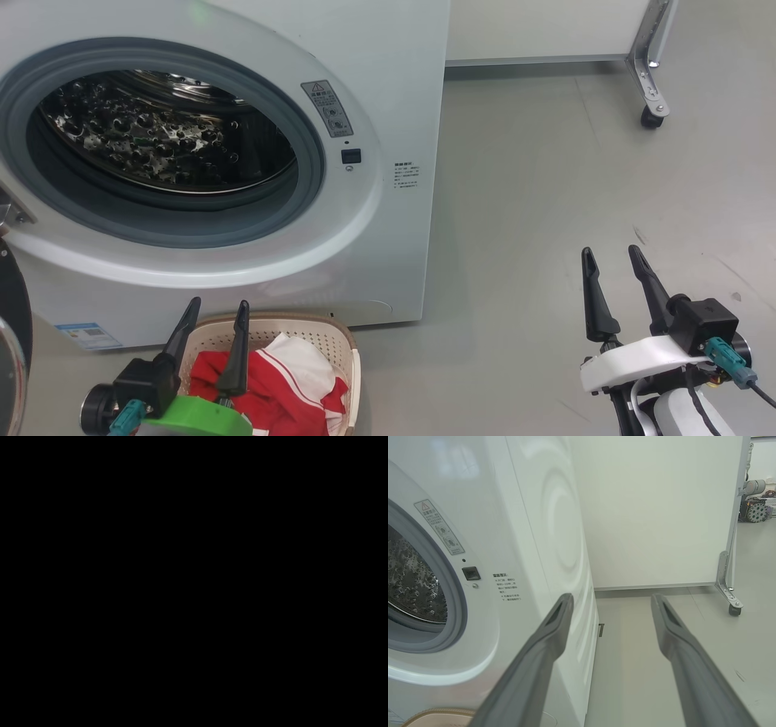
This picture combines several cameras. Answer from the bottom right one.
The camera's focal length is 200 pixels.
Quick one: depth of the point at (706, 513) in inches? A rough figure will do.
30 inches

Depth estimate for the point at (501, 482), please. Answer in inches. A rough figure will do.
10 inches

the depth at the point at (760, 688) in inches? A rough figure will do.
19 inches

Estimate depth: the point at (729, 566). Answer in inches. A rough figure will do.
33 inches

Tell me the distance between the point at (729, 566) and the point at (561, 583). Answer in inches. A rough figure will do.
33 inches

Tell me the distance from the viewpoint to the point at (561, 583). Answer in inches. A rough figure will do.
17 inches

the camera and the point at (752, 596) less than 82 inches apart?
yes

